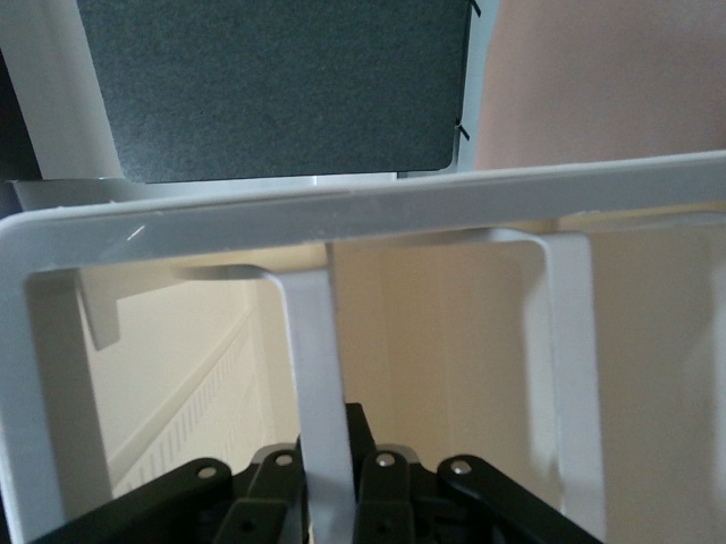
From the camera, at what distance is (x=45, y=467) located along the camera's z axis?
97 mm

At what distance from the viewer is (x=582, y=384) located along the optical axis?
11.2cm

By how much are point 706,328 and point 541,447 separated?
0.077 m

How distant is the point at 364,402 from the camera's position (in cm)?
31.8

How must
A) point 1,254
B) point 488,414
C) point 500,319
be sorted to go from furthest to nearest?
1. point 488,414
2. point 500,319
3. point 1,254

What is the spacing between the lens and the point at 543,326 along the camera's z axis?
0.383 ft

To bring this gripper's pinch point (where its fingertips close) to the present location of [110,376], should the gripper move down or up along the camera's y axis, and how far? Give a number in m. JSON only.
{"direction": "up", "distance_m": 0.032}

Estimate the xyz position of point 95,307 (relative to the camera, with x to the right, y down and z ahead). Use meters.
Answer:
(-0.073, 0.008, 0.117)

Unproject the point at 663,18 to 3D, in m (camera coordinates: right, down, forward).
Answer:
(0.182, -0.159, 0.268)

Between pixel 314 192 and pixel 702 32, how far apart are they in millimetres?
272

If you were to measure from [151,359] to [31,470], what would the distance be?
6.9 cm

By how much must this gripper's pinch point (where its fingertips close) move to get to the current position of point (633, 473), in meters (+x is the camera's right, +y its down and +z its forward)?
(0.123, 0.021, 0.020)

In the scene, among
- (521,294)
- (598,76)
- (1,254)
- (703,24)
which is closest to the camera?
(1,254)

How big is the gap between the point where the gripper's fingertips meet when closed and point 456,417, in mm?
119

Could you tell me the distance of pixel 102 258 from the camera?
9.6cm

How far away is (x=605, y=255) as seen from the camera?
0.163 metres

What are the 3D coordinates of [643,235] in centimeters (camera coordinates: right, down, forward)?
(10.0, -1.5, 15.7)

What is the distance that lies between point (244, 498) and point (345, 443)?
0.027m

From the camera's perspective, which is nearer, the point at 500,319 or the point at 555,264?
the point at 555,264

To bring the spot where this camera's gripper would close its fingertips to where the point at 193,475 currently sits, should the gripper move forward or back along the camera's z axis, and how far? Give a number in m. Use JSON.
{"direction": "back", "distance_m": 0.054}

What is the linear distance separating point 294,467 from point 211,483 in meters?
0.021

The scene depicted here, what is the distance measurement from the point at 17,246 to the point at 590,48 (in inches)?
15.19

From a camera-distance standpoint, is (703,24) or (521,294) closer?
(521,294)

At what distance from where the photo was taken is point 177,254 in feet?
0.320

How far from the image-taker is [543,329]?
0.383 feet

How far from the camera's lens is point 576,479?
114mm

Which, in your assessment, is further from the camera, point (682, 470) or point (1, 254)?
point (682, 470)
